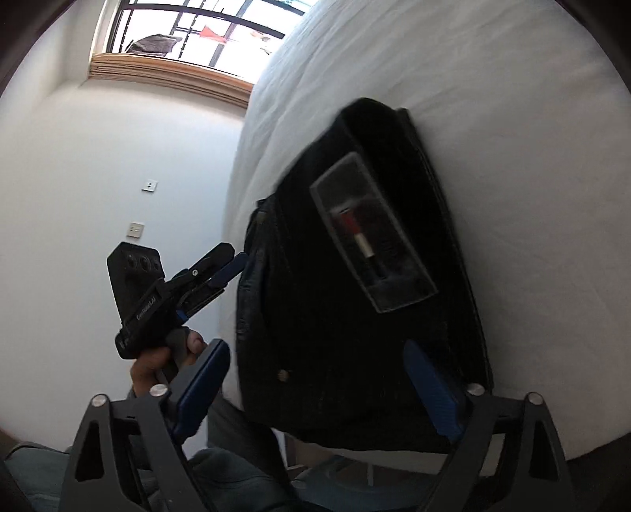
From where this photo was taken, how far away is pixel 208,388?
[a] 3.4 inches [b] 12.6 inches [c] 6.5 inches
[a]
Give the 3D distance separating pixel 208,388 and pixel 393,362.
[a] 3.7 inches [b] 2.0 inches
[a]
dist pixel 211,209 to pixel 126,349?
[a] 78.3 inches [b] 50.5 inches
[b]
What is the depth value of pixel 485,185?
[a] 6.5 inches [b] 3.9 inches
[b]
